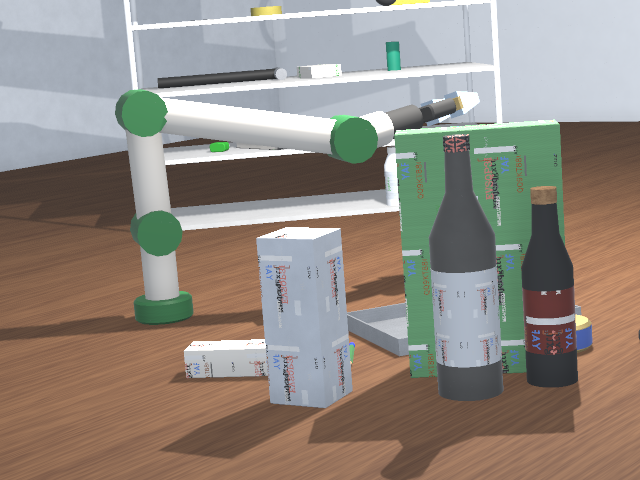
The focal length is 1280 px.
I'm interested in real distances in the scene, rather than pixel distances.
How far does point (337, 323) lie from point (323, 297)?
0.048 m

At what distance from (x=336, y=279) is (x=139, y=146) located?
557 mm

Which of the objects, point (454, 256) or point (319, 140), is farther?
point (319, 140)

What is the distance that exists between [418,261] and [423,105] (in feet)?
1.975

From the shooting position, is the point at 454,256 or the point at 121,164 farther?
the point at 121,164

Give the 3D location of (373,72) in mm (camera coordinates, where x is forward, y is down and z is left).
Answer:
(2993, -391, -125)

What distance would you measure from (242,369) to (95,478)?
36.5cm

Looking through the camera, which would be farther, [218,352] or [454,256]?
[218,352]

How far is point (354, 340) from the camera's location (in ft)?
5.848

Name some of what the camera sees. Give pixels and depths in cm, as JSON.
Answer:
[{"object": "bottle", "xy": [464, 286], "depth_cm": 144.6}]

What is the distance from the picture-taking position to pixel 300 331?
58.24 inches

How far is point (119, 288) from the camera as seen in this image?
2272mm

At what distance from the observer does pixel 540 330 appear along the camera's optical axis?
58.57 inches

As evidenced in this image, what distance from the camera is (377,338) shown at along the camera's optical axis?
5.722ft

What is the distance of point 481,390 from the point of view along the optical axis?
1467 millimetres

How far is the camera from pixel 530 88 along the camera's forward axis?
477.3cm

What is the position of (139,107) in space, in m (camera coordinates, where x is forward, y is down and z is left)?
(1.915, -0.198, 0.269)

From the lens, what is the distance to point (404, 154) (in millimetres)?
1530
